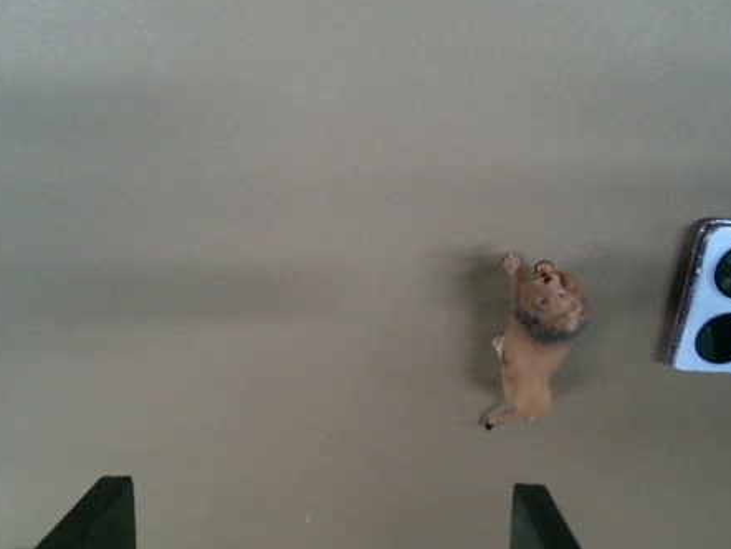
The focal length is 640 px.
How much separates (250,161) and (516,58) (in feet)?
0.47

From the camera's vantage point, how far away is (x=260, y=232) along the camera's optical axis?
35.3 cm

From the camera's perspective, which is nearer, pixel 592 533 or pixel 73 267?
pixel 73 267

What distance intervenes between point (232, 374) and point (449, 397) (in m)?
0.13

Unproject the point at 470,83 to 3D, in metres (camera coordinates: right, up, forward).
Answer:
(0.052, 0.095, 0.317)

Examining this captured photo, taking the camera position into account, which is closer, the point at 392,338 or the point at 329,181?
the point at 329,181

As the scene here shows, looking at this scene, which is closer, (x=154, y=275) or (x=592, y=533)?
(x=154, y=275)

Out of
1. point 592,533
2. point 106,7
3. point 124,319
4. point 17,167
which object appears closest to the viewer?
point 106,7

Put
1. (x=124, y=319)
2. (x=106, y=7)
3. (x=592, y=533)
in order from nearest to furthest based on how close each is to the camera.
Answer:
1. (x=106, y=7)
2. (x=124, y=319)
3. (x=592, y=533)

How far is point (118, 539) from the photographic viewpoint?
0.466 feet

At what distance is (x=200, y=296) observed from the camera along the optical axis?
0.37 meters

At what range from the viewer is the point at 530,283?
0.29m

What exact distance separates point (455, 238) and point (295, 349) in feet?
0.38

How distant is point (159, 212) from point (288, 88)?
0.326 feet

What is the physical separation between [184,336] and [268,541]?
0.535ft

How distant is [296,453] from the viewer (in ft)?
1.34

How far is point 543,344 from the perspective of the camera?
0.30 meters

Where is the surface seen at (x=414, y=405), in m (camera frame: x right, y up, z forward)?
(0.030, -0.080, 0.390)

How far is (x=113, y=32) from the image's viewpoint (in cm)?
31.7

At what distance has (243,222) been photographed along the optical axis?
35.1 centimetres

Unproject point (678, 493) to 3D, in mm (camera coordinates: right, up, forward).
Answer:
(199, -139, 404)

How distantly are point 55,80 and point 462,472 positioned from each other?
1.068 ft

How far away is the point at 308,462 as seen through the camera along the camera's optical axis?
41.0 cm
